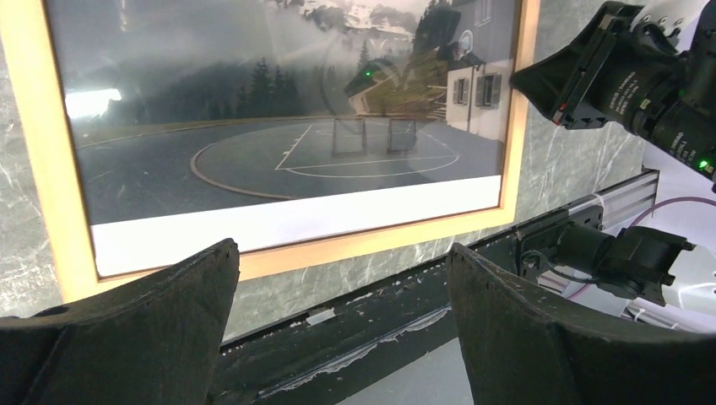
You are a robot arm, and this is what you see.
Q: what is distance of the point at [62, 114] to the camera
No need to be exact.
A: Approx. 22 centimetres.
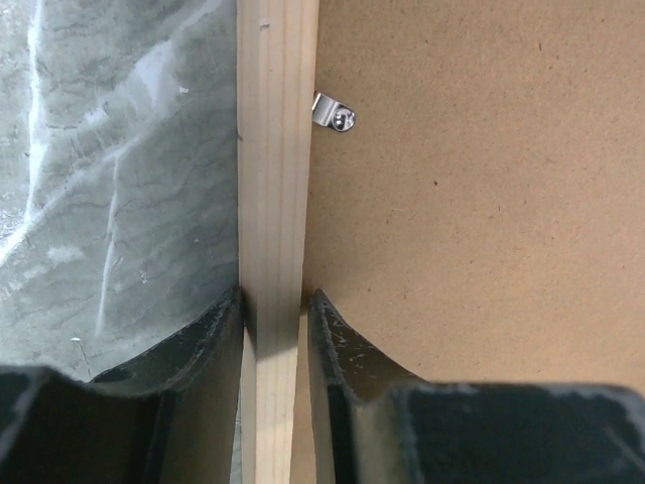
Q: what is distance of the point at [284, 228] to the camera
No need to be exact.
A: Approx. 13 centimetres.
